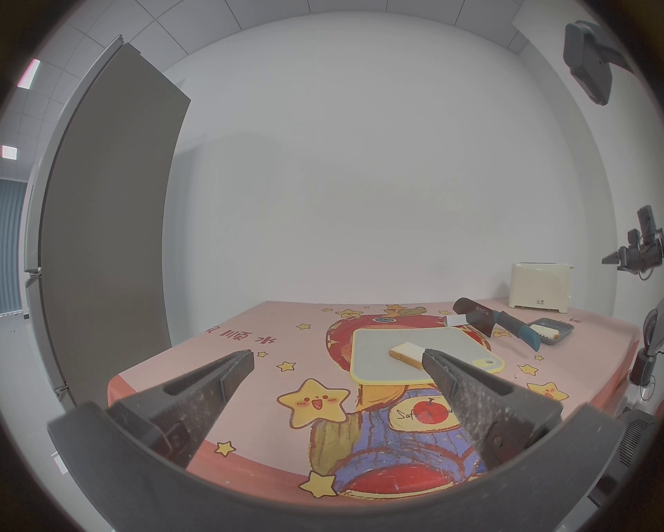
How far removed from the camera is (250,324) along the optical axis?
0.456 meters

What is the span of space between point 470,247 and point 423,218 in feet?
0.790

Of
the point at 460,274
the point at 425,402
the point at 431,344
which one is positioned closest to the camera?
the point at 425,402

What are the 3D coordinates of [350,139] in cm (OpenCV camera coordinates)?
(7.9, -53.4, 66.6)

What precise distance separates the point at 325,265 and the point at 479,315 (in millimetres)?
521

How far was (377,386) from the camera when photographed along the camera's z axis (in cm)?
22.0

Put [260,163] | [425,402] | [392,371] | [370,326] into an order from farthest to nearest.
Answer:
[260,163]
[370,326]
[392,371]
[425,402]

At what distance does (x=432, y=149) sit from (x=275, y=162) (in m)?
0.677

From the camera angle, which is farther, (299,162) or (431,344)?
(299,162)

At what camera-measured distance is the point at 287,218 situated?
69.9cm

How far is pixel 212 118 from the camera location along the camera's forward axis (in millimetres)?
713

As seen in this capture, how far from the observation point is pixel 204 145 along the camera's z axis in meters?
0.721

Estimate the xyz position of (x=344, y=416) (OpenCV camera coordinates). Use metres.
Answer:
(0.014, 0.167, 0.167)

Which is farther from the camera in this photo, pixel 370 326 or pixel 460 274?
pixel 460 274

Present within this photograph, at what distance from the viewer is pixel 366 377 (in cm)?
24.1

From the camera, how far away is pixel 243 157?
27.78 inches

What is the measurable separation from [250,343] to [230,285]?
0.473 meters

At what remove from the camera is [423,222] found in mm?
657

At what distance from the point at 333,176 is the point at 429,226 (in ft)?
1.400

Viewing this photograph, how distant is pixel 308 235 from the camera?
2.281ft

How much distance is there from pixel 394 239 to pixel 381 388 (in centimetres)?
55.7

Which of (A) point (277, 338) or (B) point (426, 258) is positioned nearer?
(A) point (277, 338)

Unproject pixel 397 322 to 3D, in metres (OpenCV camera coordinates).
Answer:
(0.178, 0.152, 0.468)
